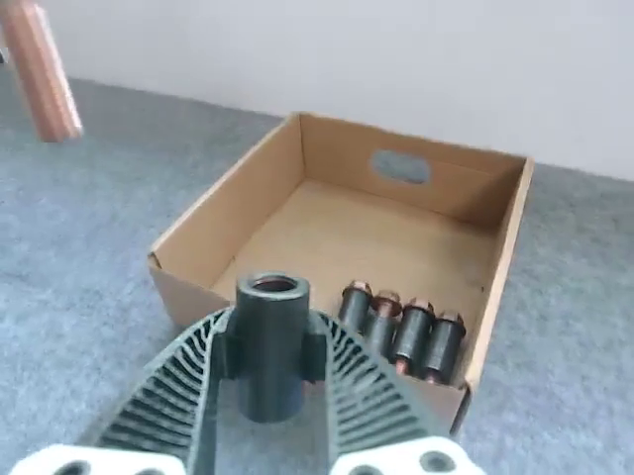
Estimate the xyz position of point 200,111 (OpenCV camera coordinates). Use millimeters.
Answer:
(-140, -157, 581)

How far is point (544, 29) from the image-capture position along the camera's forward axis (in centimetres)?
35.5

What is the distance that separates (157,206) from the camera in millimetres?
429

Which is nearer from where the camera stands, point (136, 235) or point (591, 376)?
point (591, 376)

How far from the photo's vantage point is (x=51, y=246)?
1.288 ft

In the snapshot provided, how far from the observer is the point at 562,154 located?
411mm

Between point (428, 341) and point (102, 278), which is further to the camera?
point (102, 278)

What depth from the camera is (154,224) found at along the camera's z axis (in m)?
0.41

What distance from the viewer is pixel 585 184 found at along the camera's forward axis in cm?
39.9

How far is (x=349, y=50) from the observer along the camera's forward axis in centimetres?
44.0

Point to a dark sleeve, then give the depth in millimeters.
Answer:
(269, 341), 111 millimeters

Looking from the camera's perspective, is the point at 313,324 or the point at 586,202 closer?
the point at 313,324

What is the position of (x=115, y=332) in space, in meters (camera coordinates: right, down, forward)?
(-0.135, 0.069, 0.314)

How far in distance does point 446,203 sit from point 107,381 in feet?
0.91

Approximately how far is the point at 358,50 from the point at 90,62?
391 millimetres

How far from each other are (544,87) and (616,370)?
237 millimetres

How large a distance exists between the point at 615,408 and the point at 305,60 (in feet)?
1.29

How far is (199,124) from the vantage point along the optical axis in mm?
553
